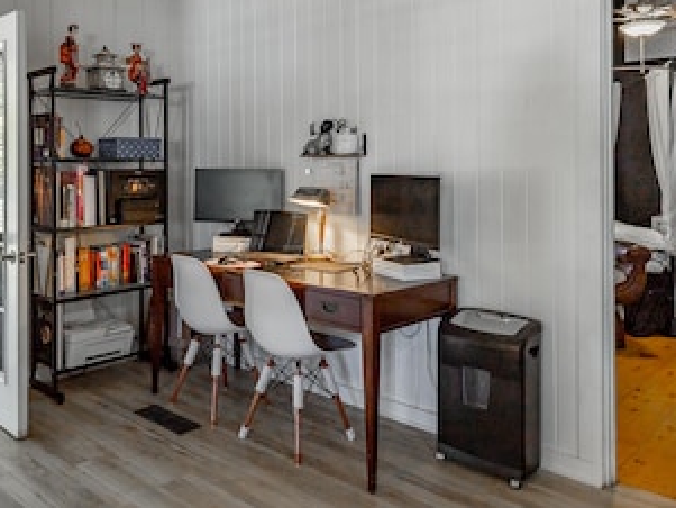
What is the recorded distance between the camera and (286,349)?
3.14 metres

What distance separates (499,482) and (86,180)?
2668 millimetres

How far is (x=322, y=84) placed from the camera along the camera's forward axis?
12.3 feet

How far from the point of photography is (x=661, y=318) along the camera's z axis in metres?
5.60

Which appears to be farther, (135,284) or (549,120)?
(135,284)

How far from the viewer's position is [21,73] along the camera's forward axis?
9.85 feet

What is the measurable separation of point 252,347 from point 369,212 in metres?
1.29

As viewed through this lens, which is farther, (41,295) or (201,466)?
(41,295)

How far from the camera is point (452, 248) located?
338 cm

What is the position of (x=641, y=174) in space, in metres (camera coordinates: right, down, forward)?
(2.85, -0.81, 6.79)

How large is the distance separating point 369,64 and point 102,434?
2353 mm

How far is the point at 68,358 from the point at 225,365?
3.24ft

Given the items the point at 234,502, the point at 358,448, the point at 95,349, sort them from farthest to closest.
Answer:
the point at 95,349 → the point at 358,448 → the point at 234,502

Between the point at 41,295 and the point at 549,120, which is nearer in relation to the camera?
the point at 549,120

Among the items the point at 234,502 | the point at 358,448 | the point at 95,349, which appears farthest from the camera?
the point at 95,349

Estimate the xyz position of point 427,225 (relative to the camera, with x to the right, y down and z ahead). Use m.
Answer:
(0.41, -0.15, 3.27)

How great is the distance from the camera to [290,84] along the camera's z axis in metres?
3.90

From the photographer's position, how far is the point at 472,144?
3238mm

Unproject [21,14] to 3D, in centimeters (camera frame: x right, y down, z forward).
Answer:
(-152, -114, 290)

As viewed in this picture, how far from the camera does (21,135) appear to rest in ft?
10.0

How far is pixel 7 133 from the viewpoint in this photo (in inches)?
122

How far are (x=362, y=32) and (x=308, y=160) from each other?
80 cm

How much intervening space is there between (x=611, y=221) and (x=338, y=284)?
1189 mm
